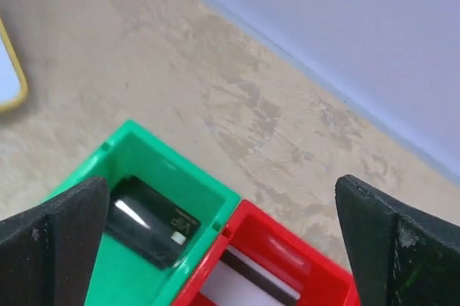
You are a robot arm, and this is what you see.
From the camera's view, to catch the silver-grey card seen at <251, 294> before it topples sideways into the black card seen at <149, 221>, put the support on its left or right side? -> left
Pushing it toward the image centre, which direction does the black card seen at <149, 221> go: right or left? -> right
